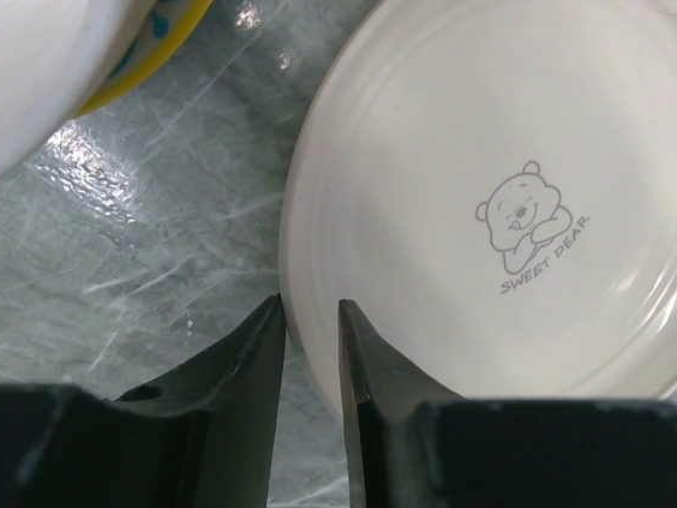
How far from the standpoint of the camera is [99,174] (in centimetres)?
15.5

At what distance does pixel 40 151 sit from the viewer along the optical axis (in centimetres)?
14.9

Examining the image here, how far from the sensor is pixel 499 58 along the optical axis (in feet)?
0.521

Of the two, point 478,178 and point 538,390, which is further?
point 538,390

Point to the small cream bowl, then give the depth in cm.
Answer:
(511, 191), 17.6 cm

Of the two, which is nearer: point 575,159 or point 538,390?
point 575,159

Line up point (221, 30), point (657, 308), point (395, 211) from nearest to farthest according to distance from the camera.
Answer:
point (221, 30) → point (395, 211) → point (657, 308)

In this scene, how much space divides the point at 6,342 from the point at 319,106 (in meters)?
0.143

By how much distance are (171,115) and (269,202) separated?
0.044 metres

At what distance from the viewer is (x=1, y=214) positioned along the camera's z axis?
15.4cm

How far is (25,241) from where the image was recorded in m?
0.158

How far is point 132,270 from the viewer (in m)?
0.170

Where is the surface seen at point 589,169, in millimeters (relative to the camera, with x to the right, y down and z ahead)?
(96, -32, 180)

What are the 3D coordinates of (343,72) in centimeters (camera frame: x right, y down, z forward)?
(0.2, -5.8, 15.1)

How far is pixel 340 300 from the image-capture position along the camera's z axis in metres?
0.169

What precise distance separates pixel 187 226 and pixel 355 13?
9.3 cm

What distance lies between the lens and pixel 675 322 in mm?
205

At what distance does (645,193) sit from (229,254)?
165 millimetres
